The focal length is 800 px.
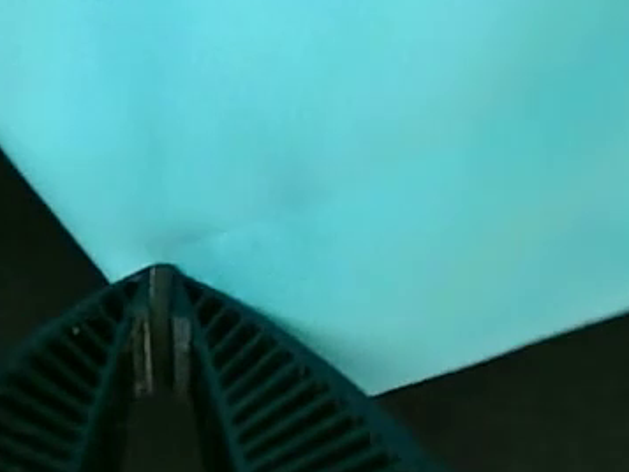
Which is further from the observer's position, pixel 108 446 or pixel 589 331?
pixel 589 331

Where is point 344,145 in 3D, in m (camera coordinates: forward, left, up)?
(0.125, -0.005, 0.014)

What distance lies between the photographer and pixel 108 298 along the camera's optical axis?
11.5cm

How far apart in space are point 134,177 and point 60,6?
29 mm

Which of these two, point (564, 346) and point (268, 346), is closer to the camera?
point (268, 346)

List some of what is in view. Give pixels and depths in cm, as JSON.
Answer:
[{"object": "cloth", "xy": [363, 18], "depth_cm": 11.5}]

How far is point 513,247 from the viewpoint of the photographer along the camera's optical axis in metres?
0.136

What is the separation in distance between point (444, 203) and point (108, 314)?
56 mm

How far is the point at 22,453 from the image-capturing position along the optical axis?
0.086 metres

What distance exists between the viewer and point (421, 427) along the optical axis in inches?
6.20

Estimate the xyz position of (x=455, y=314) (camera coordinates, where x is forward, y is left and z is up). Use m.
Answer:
(0.142, -0.024, -0.013)

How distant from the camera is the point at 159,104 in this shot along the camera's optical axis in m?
0.118

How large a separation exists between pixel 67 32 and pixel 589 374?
109 mm

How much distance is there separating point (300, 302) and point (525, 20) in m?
0.057

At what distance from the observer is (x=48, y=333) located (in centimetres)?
10.8

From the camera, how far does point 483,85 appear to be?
0.401 ft

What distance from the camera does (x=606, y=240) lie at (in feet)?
0.451
